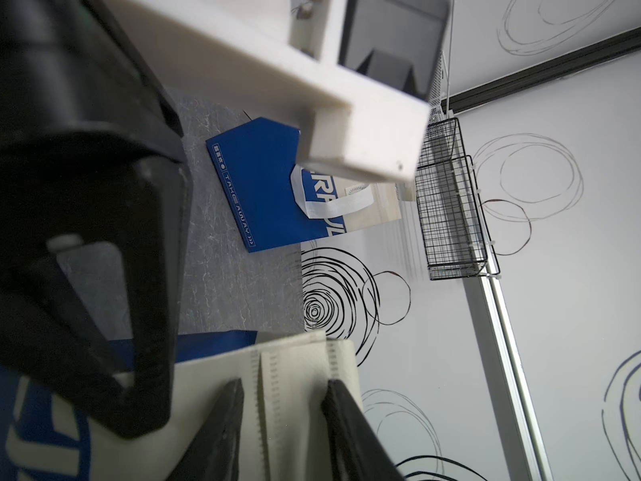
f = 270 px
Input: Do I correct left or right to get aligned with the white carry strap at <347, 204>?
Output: right
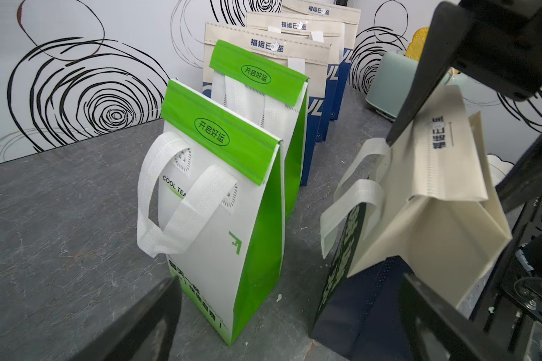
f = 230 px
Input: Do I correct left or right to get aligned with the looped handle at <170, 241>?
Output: left
